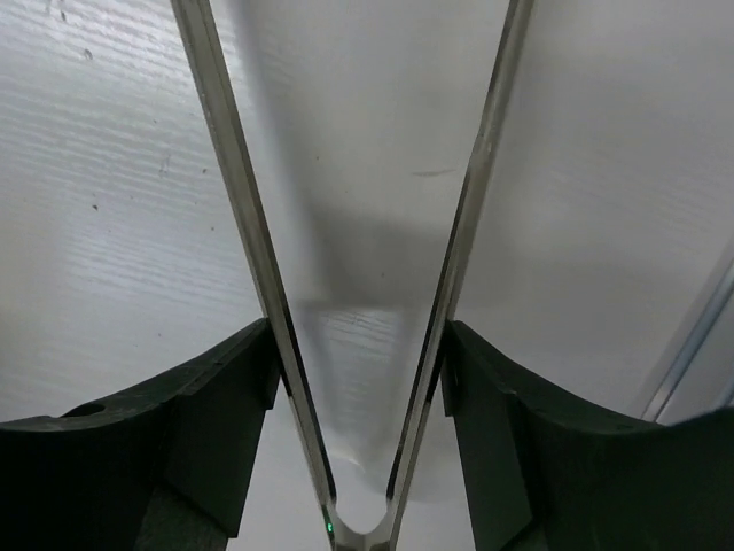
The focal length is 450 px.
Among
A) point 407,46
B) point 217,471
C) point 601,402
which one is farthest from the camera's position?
point 601,402

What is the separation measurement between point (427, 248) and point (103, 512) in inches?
4.64

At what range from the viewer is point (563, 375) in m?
0.18

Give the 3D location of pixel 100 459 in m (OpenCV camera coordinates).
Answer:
(-0.036, 0.024, 0.058)

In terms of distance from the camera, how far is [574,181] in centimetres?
15.0

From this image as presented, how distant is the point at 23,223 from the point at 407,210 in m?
0.13

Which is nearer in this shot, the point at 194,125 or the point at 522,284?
the point at 194,125

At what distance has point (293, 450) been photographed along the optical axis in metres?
0.19

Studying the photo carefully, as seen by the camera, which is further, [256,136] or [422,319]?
[422,319]

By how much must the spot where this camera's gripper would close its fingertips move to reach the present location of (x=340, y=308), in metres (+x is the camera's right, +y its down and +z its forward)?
(-0.008, -0.006, 0.015)

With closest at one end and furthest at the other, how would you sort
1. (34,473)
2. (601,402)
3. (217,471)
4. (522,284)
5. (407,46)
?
(34,473)
(217,471)
(407,46)
(522,284)
(601,402)

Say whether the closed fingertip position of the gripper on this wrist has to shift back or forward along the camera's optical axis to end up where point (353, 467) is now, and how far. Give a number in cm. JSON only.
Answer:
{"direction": "forward", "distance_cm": 4.3}

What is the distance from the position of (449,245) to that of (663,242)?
7.7cm

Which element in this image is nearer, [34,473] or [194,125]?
[34,473]

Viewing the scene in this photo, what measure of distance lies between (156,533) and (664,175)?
17.2 centimetres

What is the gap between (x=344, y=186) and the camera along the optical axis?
14.9cm

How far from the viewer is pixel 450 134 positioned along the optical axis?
0.14m

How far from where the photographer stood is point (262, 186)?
14.8 cm

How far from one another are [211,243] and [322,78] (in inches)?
2.60

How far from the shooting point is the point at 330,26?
5.18 inches

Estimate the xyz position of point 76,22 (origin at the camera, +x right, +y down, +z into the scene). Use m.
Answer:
(-0.087, -0.072, 0.129)

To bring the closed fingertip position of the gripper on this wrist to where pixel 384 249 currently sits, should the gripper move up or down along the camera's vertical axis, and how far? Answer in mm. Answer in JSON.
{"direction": "up", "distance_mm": 27}

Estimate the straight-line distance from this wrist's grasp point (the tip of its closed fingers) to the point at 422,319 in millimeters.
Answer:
29

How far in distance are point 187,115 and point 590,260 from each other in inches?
5.67

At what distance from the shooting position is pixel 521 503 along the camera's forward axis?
0.07 m

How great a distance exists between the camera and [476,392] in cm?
10.4

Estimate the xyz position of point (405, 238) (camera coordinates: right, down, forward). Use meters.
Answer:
(0.010, -0.012, 0.156)
